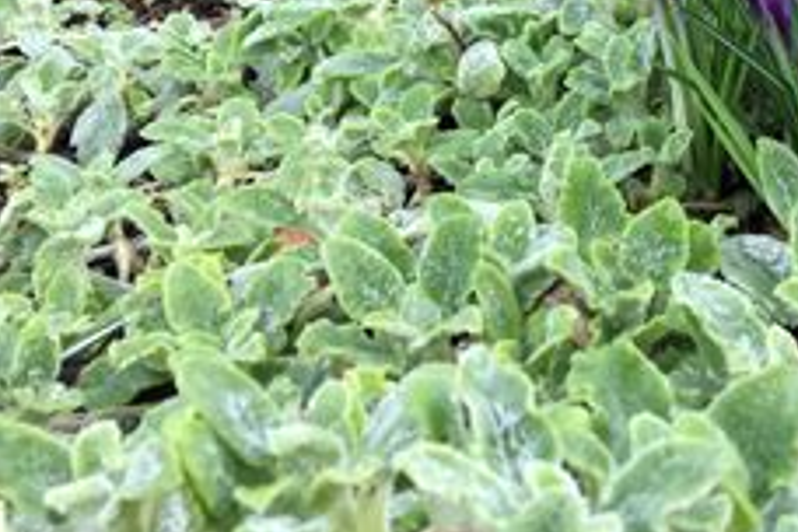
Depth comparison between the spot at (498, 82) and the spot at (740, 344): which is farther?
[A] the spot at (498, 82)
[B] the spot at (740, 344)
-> A
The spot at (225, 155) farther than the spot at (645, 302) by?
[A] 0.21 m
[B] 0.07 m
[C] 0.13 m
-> C
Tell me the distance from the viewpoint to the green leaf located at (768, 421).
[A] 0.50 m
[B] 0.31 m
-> A
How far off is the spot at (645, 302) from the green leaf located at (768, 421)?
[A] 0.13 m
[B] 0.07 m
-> B
